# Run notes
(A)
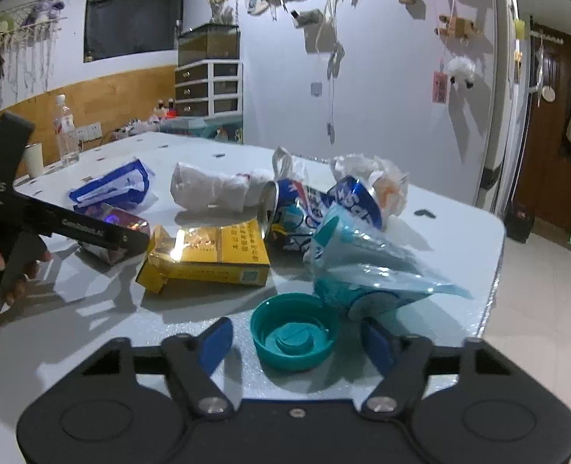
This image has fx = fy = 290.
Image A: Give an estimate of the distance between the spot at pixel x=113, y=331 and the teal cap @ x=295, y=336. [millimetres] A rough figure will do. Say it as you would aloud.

One hundred twenty-eight millimetres

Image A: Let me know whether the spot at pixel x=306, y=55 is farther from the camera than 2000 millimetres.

No

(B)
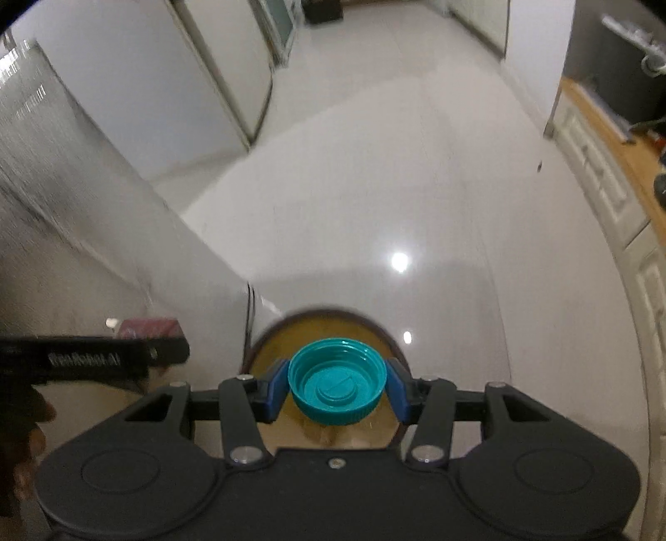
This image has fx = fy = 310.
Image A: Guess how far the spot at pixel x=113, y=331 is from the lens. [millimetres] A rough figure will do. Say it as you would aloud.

One hundred sixty-six millimetres

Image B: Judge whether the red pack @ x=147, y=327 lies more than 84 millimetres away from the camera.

Yes

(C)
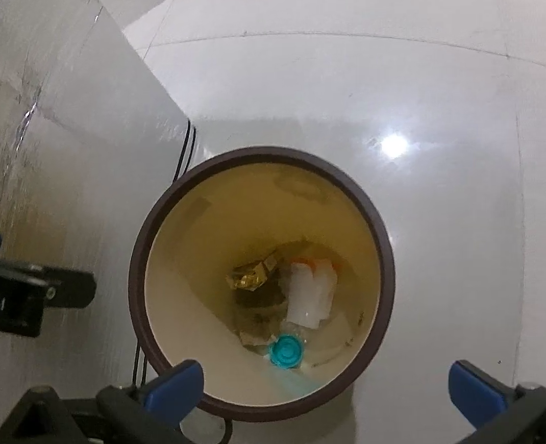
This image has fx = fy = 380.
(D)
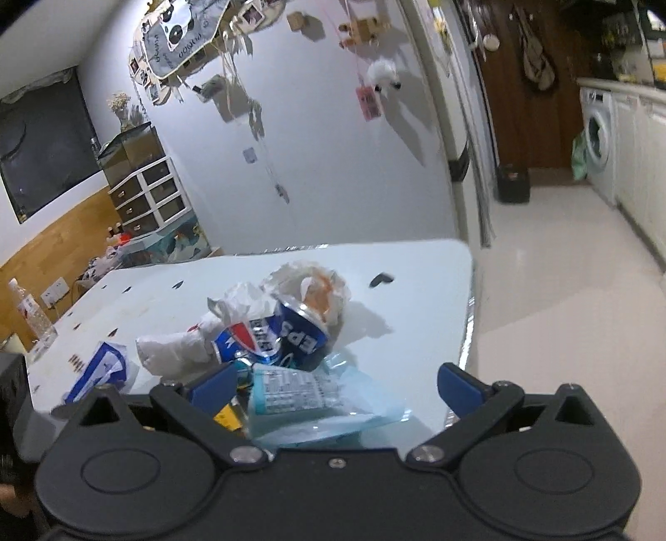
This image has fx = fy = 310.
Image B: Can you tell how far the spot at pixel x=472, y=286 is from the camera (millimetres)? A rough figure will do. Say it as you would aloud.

Six hundred seventy millimetres

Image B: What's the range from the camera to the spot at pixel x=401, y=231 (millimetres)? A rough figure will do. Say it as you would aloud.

Seven hundred sixty-two millimetres

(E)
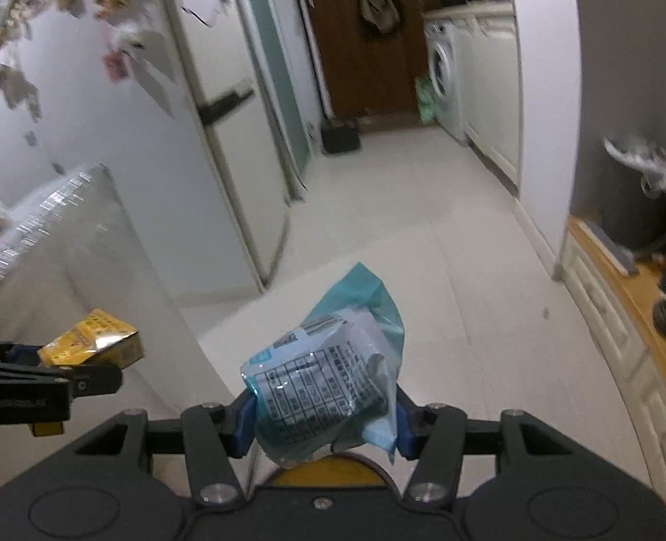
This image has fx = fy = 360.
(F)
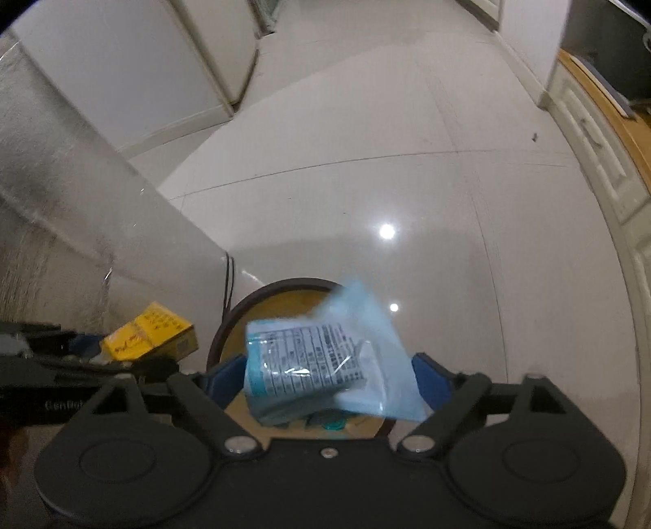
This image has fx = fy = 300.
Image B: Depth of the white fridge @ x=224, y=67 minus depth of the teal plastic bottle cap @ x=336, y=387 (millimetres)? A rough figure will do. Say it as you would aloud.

Six hundred forty millimetres

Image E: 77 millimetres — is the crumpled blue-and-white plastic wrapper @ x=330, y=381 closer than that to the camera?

No

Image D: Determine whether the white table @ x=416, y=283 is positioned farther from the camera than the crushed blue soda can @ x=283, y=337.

Yes

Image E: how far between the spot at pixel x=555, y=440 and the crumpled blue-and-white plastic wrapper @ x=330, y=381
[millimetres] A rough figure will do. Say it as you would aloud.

Seventy-eight millimetres

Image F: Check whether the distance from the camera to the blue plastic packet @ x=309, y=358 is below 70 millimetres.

No

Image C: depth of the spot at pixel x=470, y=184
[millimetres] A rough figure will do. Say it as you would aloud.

Five hundred sixty millimetres

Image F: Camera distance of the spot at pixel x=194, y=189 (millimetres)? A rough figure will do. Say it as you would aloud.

Eight hundred twenty-eight millimetres

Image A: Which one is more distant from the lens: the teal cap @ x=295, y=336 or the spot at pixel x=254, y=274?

The spot at pixel x=254, y=274

